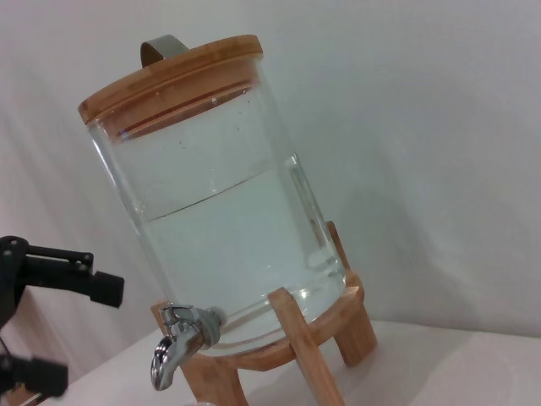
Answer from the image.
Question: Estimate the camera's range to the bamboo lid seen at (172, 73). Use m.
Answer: 0.365 m

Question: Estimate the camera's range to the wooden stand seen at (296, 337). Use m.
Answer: 0.377 m

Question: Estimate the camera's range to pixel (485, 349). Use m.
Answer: 0.483 m

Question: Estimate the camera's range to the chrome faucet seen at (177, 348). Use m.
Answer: 0.396 m

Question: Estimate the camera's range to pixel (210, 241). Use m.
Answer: 0.396 m

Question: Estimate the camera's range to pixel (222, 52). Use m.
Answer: 0.377 m

